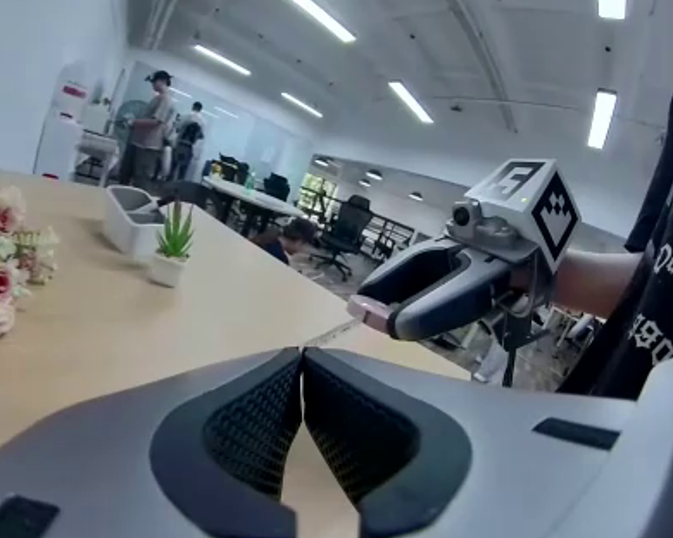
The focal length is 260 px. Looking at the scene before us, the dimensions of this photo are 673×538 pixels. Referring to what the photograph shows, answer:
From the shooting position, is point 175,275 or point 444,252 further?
point 175,275

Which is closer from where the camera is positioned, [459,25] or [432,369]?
[432,369]

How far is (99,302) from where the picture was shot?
0.778 feet

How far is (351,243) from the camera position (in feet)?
12.068

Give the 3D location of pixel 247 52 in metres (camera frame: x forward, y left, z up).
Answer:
(3.846, 1.675, 4.261)

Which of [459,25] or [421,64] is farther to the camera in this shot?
[421,64]

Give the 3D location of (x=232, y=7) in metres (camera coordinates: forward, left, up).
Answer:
(2.768, 1.631, 4.316)

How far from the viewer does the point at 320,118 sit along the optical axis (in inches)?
195.66

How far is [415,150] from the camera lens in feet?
16.006

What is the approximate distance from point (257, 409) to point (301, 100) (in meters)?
5.799

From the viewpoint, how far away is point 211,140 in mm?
4068

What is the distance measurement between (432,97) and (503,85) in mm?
1478

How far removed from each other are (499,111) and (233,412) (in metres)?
5.431

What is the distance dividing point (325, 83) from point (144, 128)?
407.3 centimetres

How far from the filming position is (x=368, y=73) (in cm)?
409.9

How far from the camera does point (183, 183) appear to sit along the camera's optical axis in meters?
1.861

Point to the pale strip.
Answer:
(328, 335)

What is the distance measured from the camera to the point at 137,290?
0.977 ft
